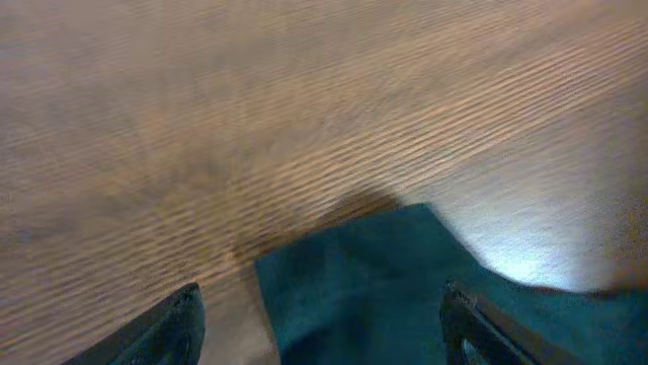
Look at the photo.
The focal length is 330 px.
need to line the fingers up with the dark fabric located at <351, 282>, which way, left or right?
right
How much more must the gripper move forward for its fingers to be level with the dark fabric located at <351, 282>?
24 mm
